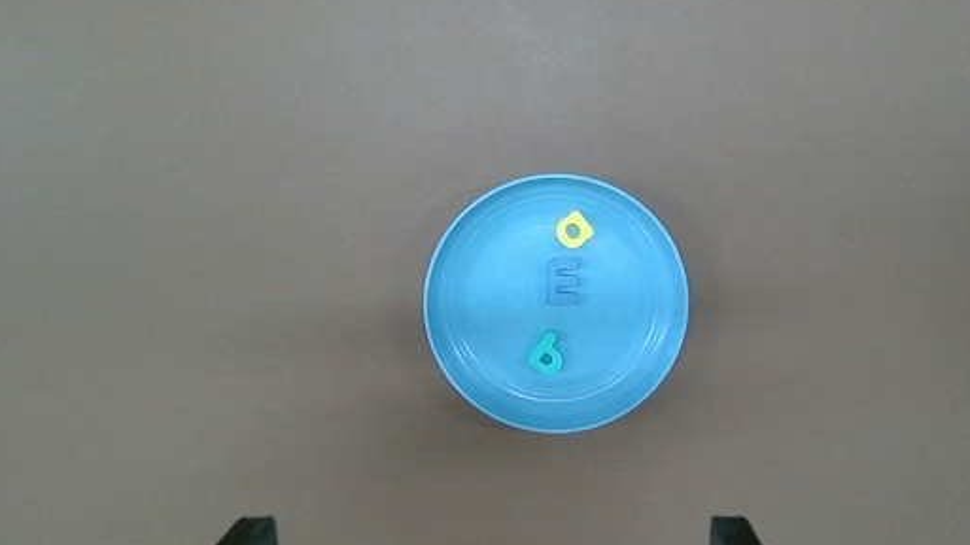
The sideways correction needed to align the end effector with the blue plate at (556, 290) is 0.02 metres to the right.
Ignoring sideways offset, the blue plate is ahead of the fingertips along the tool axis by 0.40 metres.
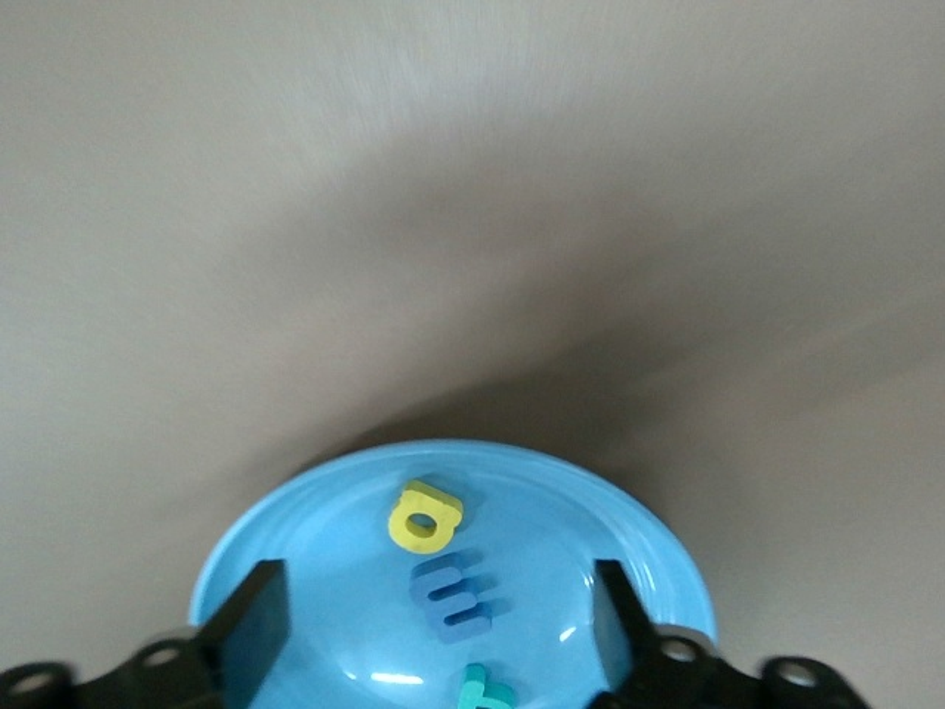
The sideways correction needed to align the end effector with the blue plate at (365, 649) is 0.04 metres to the left.
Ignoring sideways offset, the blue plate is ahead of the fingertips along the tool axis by 0.07 metres.
